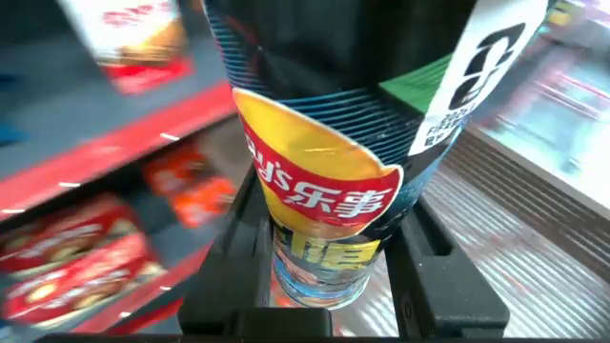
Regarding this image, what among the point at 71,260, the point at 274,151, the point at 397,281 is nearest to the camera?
the point at 274,151

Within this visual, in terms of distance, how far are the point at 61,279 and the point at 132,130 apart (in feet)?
1.274

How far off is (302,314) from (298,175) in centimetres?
2.9

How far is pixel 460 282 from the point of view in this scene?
7.5 cm

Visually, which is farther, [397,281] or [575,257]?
[575,257]

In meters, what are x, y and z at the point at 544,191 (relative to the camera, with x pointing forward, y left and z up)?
(0.451, -0.343, -0.032)

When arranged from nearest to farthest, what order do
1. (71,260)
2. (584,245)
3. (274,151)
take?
(274,151) < (584,245) < (71,260)

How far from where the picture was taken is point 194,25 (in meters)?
0.465

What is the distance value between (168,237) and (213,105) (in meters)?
0.418

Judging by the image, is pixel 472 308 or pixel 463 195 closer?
pixel 472 308

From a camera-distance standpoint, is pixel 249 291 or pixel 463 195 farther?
pixel 463 195

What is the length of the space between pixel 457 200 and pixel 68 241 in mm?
740

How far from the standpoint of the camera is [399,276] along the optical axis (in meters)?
0.090

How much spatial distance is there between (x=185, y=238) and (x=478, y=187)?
0.610m

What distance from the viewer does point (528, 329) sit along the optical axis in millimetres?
392

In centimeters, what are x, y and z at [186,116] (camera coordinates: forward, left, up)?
(41.9, 16.2, 7.2)

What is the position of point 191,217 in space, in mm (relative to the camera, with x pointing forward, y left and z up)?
(687, 255, -105)

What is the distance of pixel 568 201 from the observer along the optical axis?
43.2cm

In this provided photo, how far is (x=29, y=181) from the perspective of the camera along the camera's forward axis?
343mm

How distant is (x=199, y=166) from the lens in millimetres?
732

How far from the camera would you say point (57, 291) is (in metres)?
0.560

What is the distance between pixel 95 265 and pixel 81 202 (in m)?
0.169

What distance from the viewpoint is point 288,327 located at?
64 millimetres
